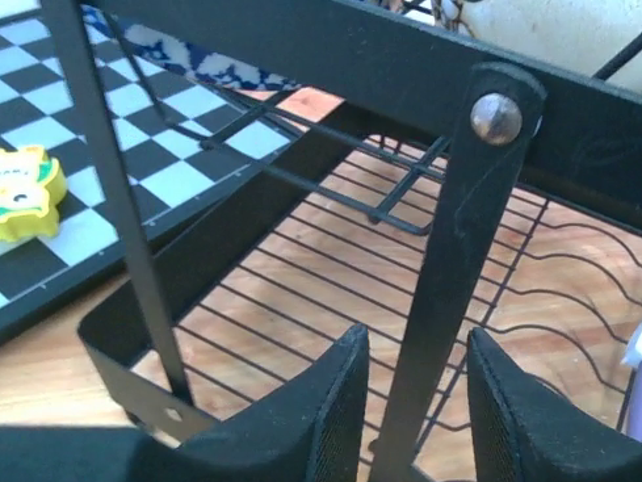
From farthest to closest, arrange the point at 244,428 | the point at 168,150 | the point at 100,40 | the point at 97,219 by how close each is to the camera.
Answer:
the point at 100,40, the point at 168,150, the point at 97,219, the point at 244,428

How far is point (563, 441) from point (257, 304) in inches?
11.99

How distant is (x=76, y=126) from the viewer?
1.493 ft

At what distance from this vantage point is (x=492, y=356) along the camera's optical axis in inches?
4.42

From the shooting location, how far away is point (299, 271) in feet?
1.262

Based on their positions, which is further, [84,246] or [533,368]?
[84,246]

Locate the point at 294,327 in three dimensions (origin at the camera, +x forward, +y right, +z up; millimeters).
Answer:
(353, -15, -53)

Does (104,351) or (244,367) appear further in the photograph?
(244,367)

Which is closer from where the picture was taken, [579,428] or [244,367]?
[579,428]

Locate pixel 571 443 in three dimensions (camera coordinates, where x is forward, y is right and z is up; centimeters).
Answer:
(6.8, 3.2, -2.6)

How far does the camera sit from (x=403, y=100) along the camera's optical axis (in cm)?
9.9

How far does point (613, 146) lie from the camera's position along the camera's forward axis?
8.1cm

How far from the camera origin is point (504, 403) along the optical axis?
8.6 centimetres

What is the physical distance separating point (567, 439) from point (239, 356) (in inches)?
11.12

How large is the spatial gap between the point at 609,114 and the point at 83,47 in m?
0.110

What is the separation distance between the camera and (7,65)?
51.1 cm

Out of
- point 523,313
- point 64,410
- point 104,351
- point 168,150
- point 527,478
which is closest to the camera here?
point 527,478

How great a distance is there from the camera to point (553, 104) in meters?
0.083

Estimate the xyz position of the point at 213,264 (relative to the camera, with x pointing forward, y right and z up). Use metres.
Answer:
(0.358, -0.063, -0.015)

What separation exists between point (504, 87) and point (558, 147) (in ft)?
0.043

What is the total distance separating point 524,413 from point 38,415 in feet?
0.981

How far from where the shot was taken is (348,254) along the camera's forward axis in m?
0.395

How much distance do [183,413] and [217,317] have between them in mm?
110
